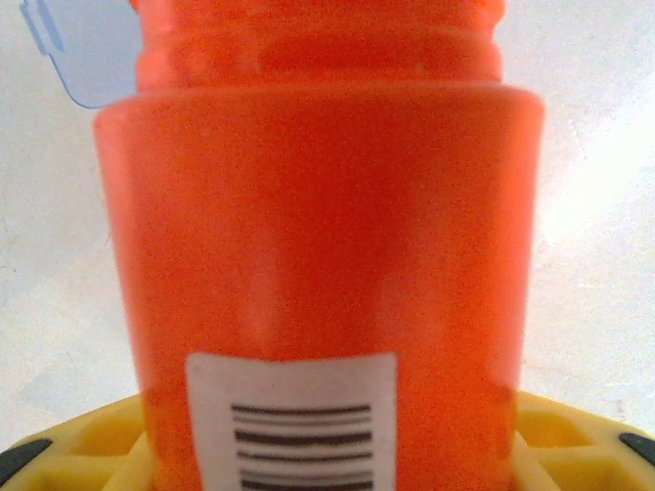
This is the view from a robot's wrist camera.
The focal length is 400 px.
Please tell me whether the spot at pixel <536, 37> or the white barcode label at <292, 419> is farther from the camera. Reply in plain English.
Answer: My answer is the spot at pixel <536, 37>.
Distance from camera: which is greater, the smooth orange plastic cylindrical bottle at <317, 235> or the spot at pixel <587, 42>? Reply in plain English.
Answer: My answer is the spot at pixel <587, 42>.
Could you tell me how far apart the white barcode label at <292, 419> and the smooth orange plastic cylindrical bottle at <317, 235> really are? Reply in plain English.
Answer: That's roughly 2.2 centimetres.
